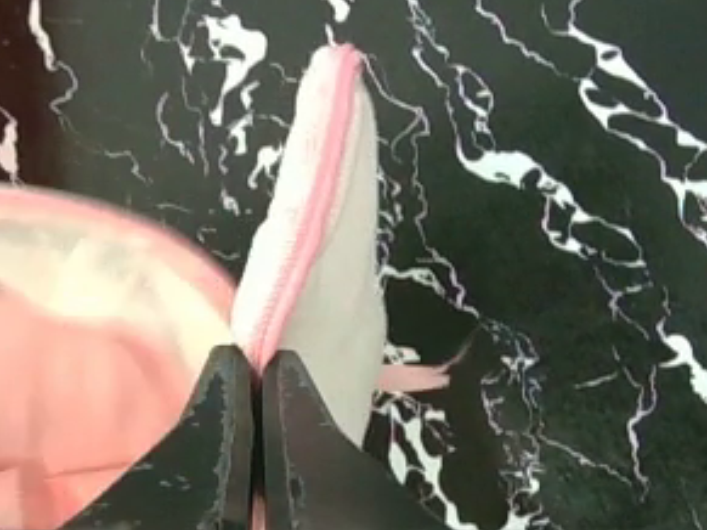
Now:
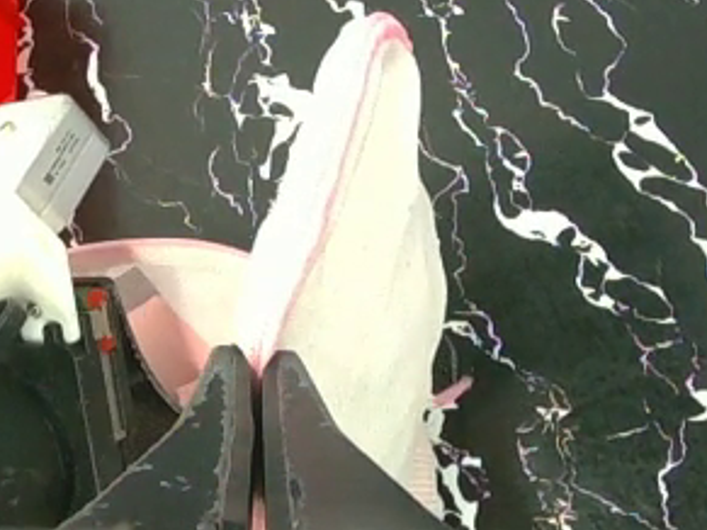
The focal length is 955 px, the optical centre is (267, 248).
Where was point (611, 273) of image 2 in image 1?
[578, 216]
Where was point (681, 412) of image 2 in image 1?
[652, 358]
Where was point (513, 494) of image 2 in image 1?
[479, 448]
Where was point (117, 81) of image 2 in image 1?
[61, 26]
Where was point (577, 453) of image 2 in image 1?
[543, 403]
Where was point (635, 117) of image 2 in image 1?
[602, 52]
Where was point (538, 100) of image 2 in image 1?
[500, 37]
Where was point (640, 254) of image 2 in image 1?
[608, 195]
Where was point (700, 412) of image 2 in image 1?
[672, 357]
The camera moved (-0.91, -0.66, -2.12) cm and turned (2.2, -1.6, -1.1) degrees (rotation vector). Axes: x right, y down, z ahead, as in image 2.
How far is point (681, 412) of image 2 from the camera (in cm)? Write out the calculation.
In image 1: (652, 358)
Lens distortion: small
Corrected for the turn = (652, 358) rotated by (-2.2, 1.6, 1.1) degrees = (683, 405)
Shift in y = 405 - 412 = -7 px, too small to triangulate
Depth ≈ 37.1 cm
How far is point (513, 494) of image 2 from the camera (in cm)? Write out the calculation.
In image 1: (479, 448)
Lens distortion: small
Corrected for the turn = (479, 448) rotated by (-2.2, 1.6, 1.1) degrees = (505, 492)
Shift in x = 505 - 513 = -8 px, too small to triangulate
Depth ≈ 38.1 cm
